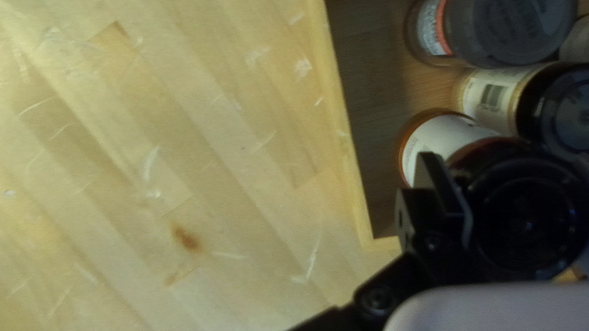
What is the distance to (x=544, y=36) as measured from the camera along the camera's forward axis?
0.17 metres

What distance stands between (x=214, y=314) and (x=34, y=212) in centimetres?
13.6

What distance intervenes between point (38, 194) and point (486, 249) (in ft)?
0.93

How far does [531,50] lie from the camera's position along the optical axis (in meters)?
0.18

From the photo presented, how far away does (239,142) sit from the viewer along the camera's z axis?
305 millimetres

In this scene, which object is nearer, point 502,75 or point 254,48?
point 502,75

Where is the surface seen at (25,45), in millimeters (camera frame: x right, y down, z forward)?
(-160, -72, 290)

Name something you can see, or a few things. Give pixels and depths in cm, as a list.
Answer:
- black-lidded jar (531, 211): 13.3 cm

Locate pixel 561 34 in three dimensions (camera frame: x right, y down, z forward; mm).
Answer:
(104, -51, 175)

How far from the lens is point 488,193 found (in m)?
0.13

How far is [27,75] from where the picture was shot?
294mm

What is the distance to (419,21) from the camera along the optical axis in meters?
0.24

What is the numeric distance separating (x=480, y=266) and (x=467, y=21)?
96mm

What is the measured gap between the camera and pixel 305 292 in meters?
0.33

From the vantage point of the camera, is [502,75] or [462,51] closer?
[462,51]

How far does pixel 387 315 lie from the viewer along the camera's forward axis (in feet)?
0.34

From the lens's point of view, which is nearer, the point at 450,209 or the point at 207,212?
the point at 450,209

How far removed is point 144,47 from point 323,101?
0.376ft
